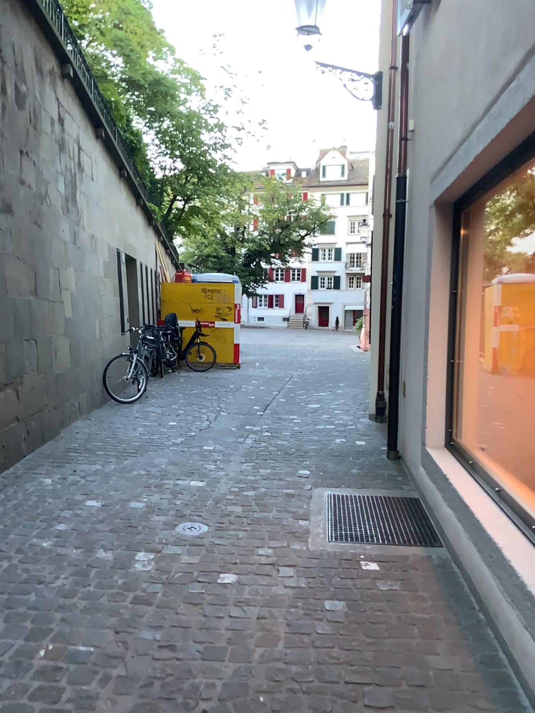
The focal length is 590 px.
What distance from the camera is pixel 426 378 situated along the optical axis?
4168 mm

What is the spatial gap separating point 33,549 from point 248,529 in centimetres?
120

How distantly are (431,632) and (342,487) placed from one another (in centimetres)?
203

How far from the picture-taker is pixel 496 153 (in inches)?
102

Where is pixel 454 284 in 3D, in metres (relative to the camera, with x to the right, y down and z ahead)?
(1.28, -0.44, 4.03)

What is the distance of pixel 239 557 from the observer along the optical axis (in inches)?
123

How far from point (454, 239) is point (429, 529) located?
6.25 feet

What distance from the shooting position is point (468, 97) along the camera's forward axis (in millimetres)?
2932

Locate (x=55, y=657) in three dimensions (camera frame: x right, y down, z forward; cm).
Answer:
(-78, 114, 219)

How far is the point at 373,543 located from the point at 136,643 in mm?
1512

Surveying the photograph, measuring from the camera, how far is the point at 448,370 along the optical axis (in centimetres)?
412

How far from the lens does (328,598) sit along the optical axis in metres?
2.68

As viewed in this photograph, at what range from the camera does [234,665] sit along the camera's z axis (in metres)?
2.17

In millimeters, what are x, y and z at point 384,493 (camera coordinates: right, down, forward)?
(859, 1050, 4297)

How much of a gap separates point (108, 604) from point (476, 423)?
2.12 m

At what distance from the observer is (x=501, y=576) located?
228cm

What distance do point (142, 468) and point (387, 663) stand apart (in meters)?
2.98

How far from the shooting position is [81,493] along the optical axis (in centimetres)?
406
